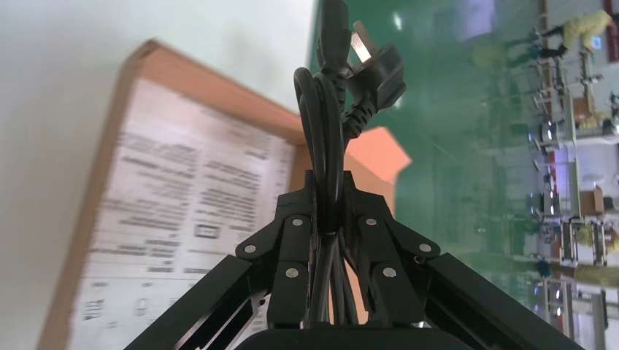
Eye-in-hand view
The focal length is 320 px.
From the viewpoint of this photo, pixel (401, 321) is 71mm away.
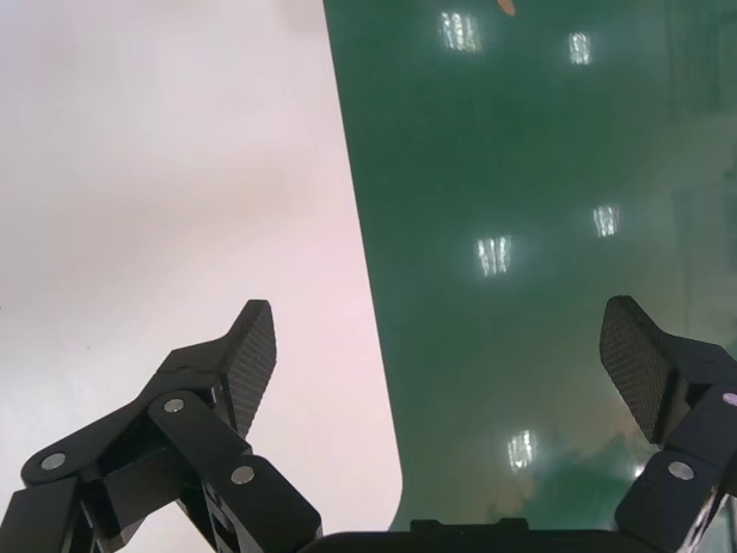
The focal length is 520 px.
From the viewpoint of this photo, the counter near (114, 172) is 301mm away.
